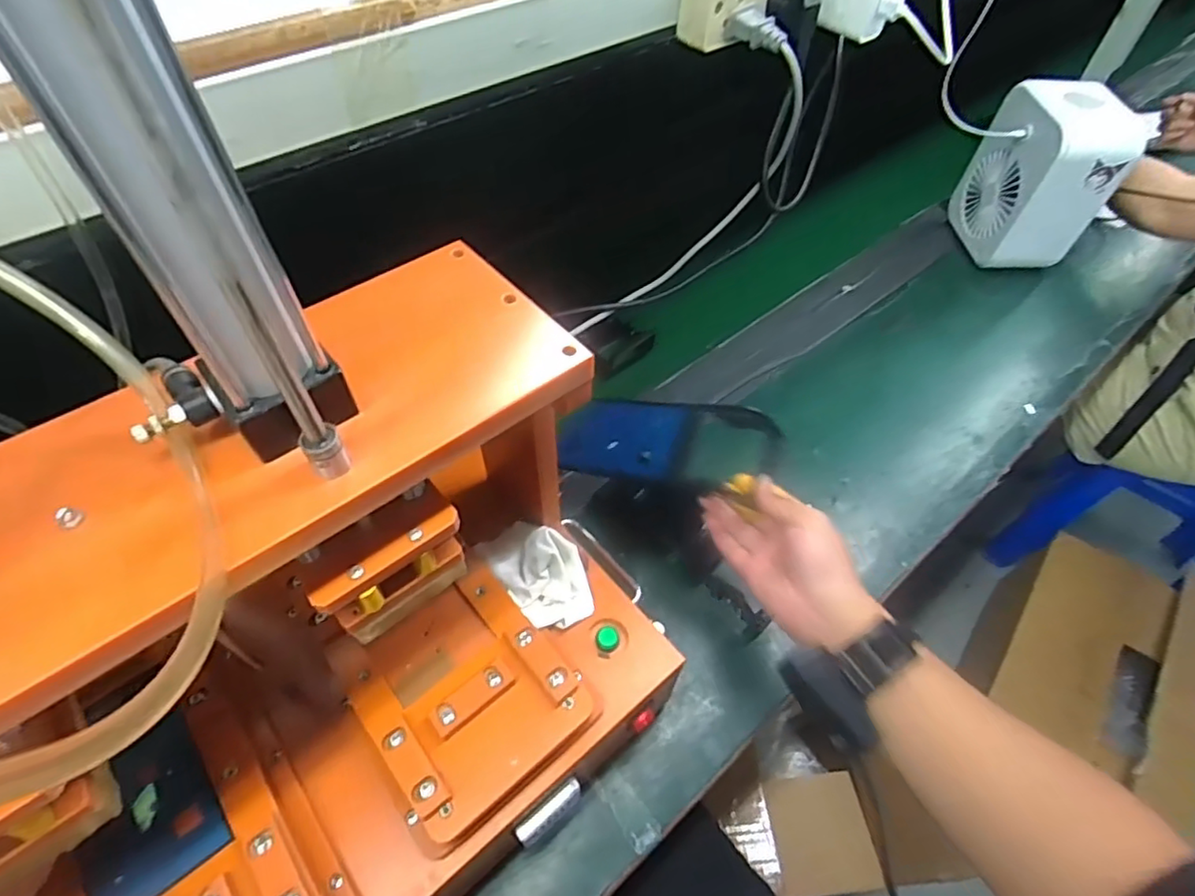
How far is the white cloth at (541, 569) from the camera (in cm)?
45.9
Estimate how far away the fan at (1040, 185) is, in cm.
91.2
